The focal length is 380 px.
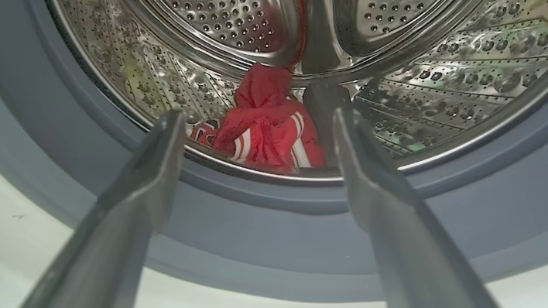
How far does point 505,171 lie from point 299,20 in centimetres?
35.9

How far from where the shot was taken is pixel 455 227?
232 mm

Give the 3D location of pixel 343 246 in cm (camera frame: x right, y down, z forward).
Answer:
(4.2, 5.6, 24.6)

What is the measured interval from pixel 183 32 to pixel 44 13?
37.0 cm

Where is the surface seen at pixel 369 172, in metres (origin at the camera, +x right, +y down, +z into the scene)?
(0.021, 0.004, 0.085)

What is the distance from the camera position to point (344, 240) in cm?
25.0

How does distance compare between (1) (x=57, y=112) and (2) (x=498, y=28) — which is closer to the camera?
(1) (x=57, y=112)

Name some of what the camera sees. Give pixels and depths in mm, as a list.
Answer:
- red jersey [270,127]: 335 mm

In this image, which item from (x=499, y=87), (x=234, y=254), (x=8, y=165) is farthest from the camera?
(x=499, y=87)

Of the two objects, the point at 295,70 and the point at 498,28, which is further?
the point at 295,70

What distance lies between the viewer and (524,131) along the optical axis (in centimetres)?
23.4

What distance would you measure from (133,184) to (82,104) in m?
0.160

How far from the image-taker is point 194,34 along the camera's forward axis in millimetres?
552

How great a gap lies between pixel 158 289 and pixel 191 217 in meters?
0.055

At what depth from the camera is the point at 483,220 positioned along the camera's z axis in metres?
0.224

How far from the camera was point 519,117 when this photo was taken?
24.1 centimetres

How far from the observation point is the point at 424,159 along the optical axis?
27.9 cm

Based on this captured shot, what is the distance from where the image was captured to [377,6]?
1.664 ft
